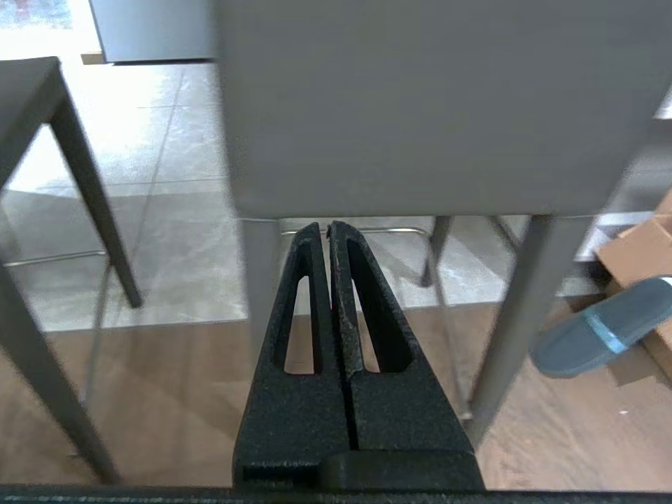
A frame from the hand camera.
The nearer to the camera, of the point at (660, 358) and the point at (371, 141), is the point at (371, 141).
Between the point at (145, 196) and the point at (89, 66), the object deeper in the scene is the point at (89, 66).
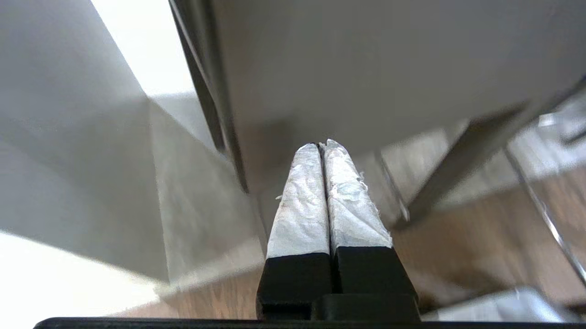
The nearer to the camera, of the point at (234, 273) and the point at (147, 148), is the point at (234, 273).
Between the point at (539, 226) and the point at (59, 187), the object deeper in the scene is the point at (539, 226).
